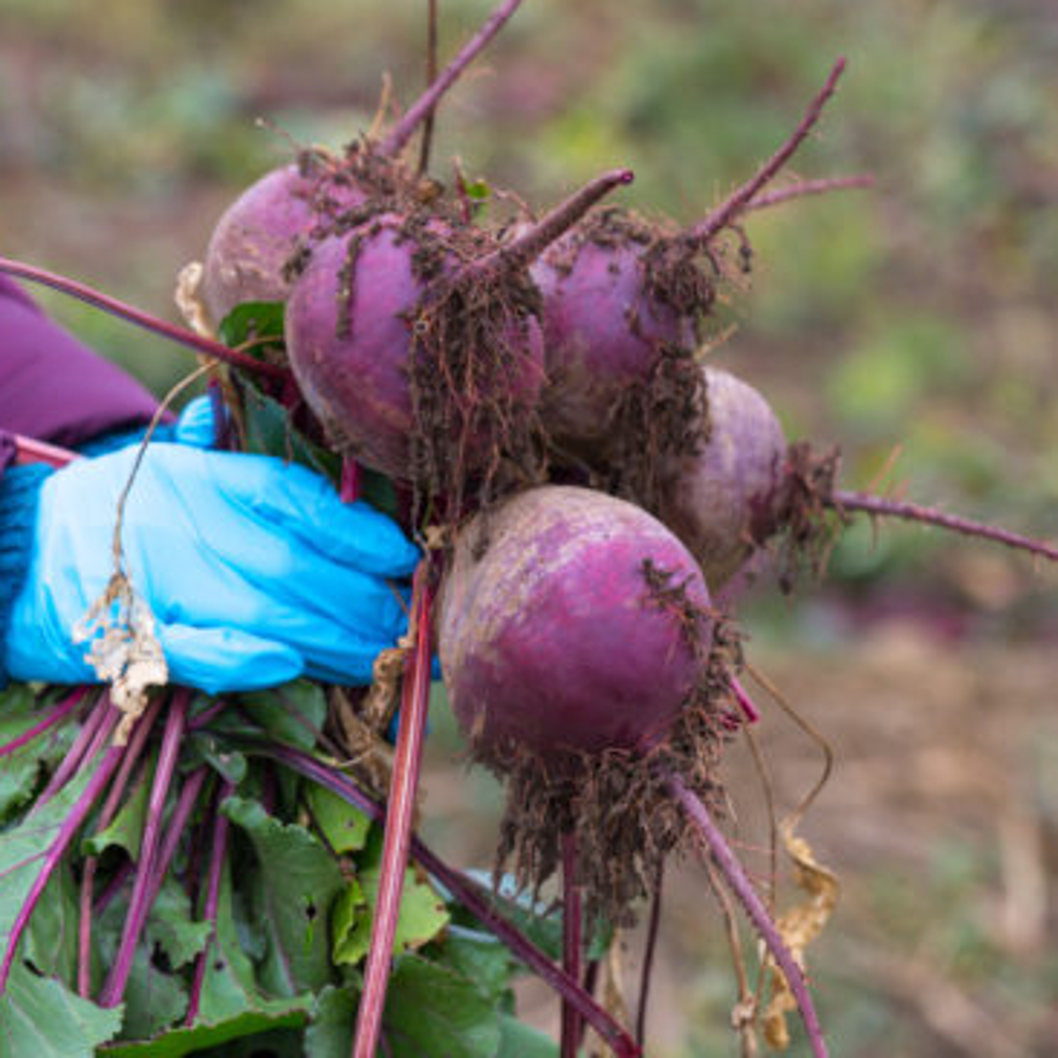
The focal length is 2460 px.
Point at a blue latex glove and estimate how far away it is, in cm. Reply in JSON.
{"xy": [215, 570], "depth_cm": 85.0}
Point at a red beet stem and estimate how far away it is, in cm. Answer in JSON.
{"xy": [122, 310], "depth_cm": 79.5}
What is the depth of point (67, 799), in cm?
82.0
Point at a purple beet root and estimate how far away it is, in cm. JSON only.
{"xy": [570, 625], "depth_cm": 73.9}
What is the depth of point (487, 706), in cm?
75.2
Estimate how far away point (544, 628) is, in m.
0.741
